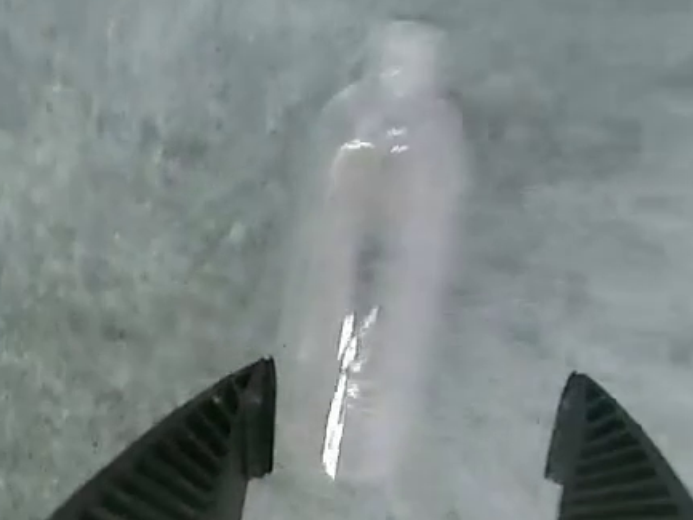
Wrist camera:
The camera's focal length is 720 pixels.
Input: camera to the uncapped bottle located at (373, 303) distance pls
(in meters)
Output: 0.211 meters.
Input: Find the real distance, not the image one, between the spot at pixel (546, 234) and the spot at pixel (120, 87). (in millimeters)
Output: 129 millimeters.
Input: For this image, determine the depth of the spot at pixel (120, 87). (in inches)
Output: 7.3 inches.
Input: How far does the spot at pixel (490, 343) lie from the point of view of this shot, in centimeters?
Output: 22.3 centimeters.
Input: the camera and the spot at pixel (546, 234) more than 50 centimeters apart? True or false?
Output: False.
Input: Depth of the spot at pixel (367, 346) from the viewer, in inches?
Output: 8.4 inches.
